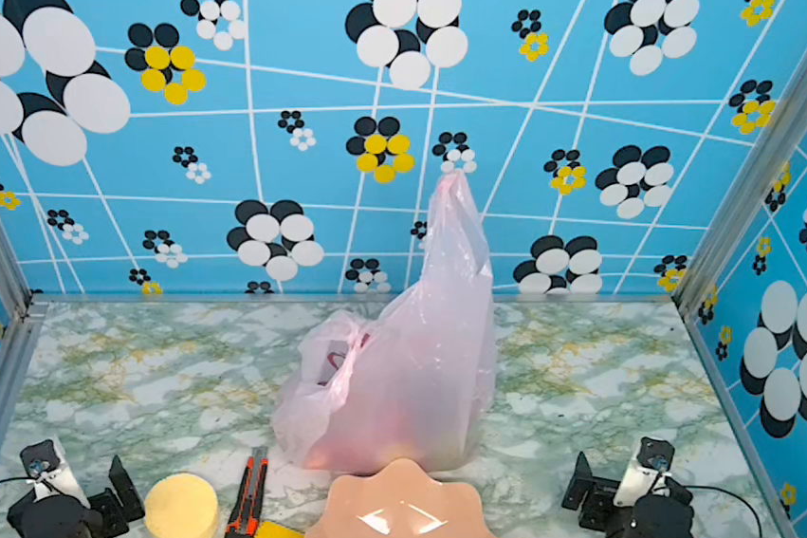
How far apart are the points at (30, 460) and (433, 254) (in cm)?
51.5
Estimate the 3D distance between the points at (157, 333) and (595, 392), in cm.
71.6
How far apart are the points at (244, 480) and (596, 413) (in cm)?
54.8
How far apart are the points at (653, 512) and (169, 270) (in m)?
0.848
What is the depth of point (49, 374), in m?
1.128
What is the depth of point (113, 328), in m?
1.191
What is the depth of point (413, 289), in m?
0.863
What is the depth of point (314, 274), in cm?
123.9
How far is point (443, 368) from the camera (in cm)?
89.7
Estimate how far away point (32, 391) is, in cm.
110.8
